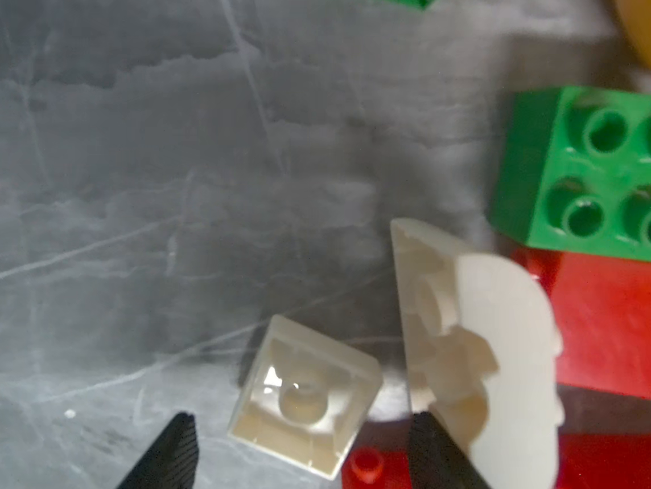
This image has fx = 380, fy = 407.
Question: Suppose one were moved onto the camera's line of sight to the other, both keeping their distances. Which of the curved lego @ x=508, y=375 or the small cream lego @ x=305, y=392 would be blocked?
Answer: the small cream lego

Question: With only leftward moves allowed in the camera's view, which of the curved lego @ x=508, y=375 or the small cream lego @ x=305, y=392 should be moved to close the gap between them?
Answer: the curved lego

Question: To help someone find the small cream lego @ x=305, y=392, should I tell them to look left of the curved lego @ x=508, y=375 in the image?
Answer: yes

